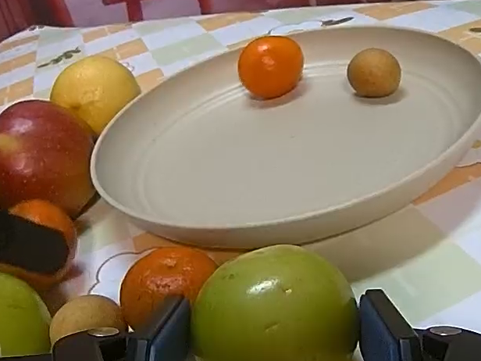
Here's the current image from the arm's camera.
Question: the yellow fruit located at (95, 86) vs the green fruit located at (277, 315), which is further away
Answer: The yellow fruit.

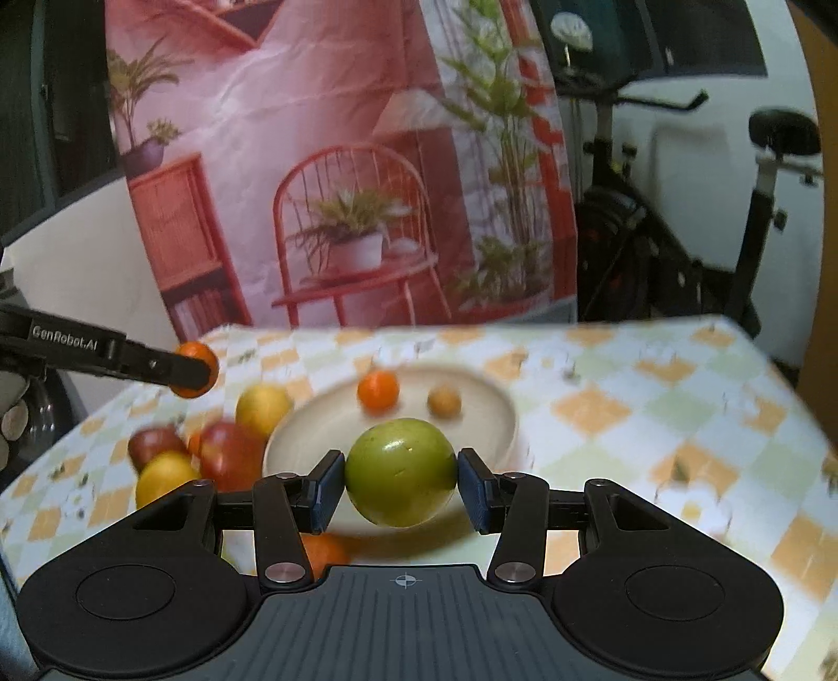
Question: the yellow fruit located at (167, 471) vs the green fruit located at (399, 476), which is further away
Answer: The yellow fruit.

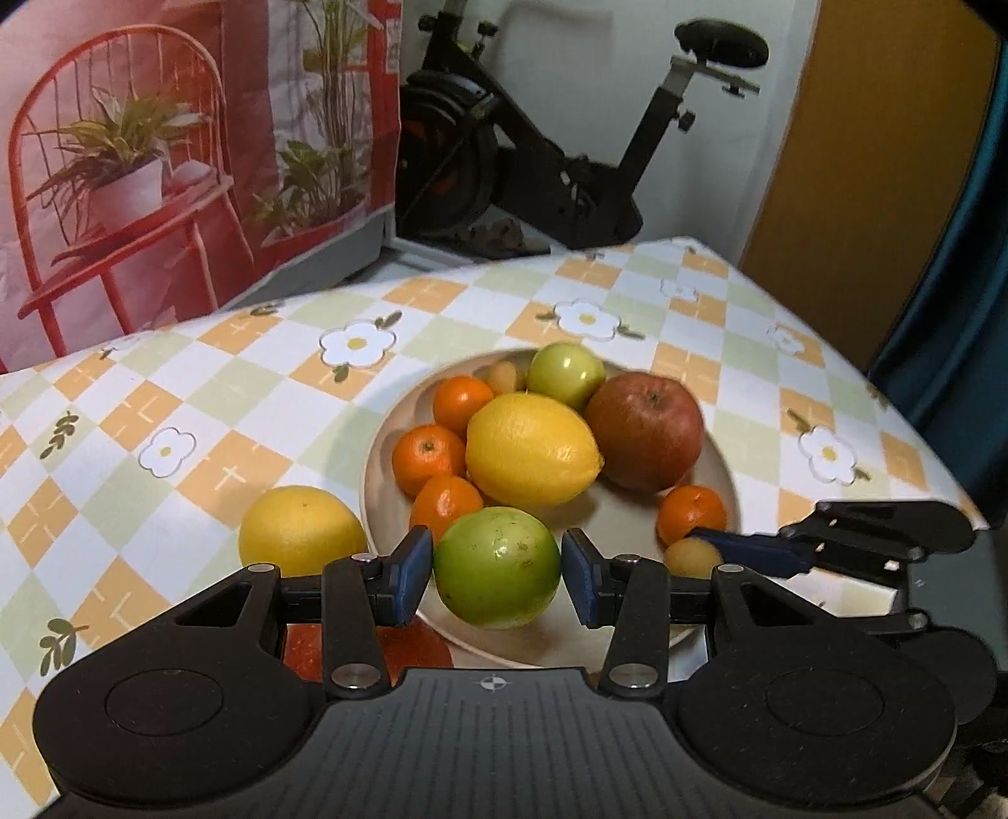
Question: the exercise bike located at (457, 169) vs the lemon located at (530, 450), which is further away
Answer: The exercise bike.

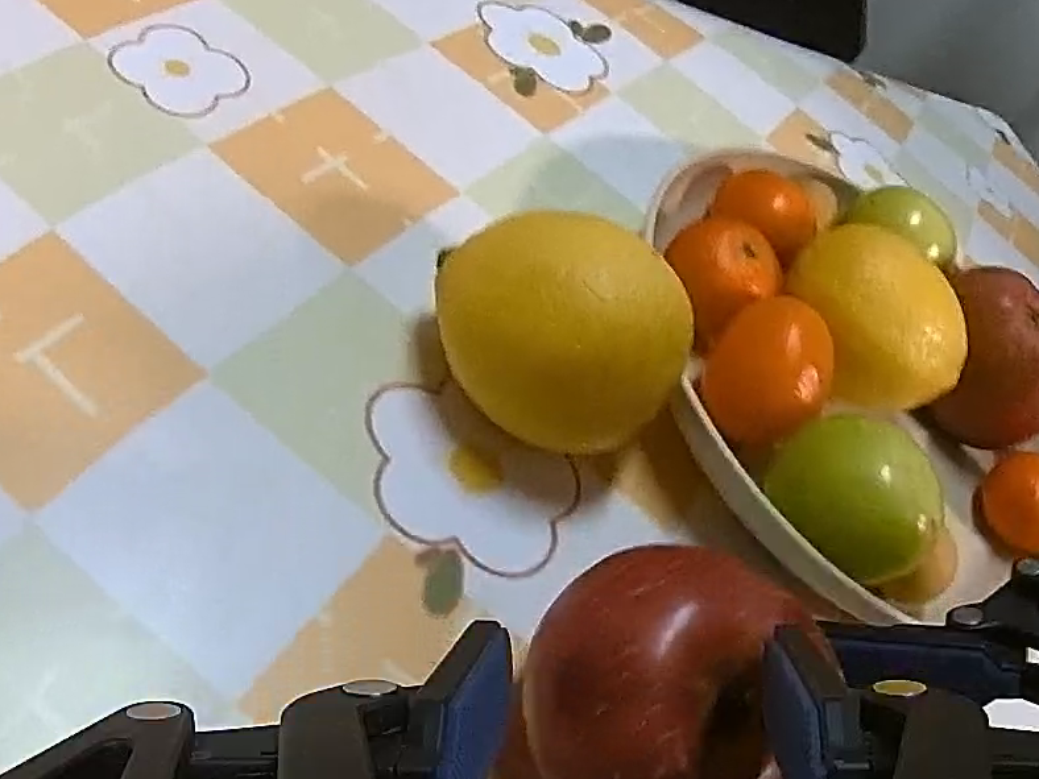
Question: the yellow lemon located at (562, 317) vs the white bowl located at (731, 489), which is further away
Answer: The white bowl.

